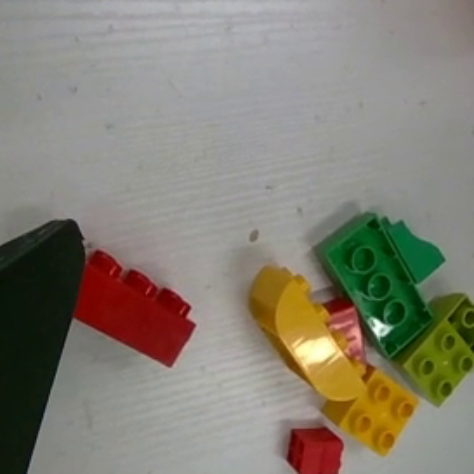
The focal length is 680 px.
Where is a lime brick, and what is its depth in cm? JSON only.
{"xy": [448, 346], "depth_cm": 32.4}
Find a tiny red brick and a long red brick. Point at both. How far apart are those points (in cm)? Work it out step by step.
Tiny red brick: pixel (311, 450), depth ≈ 30.3 cm
Long red brick: pixel (136, 308), depth ≈ 25.2 cm
Difference across the image ≈ 10.0 cm
Depth difference = 30.3 - 25.2 = 5.1 cm
Distance = sqrt(difference across the image^2 + depth difference^2) = sqrt(10.0^2 + 5.1^2) = 11.2 cm
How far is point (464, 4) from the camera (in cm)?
34.3
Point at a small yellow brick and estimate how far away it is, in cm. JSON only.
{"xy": [375, 408], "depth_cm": 31.0}
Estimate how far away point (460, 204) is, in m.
0.348
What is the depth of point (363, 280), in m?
0.316
